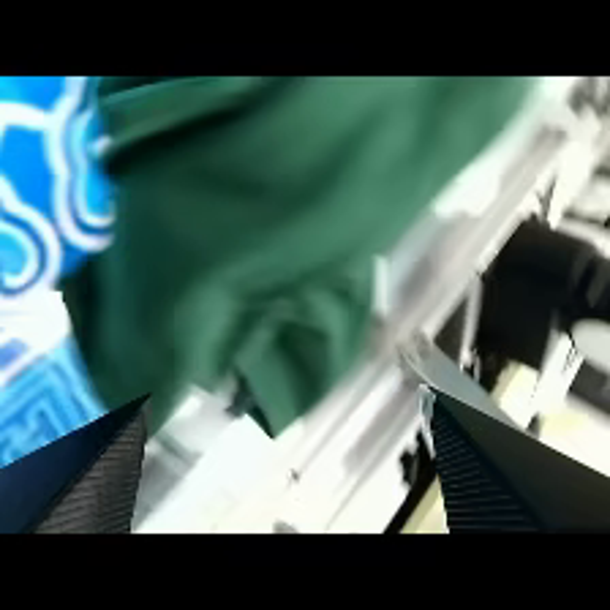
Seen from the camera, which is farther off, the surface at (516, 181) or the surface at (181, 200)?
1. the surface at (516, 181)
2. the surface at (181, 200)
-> 1
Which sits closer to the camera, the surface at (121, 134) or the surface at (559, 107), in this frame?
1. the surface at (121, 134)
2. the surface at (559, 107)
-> 1
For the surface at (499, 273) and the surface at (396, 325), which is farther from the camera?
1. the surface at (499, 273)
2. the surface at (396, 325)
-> 1
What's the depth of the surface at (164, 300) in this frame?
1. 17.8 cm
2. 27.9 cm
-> 2
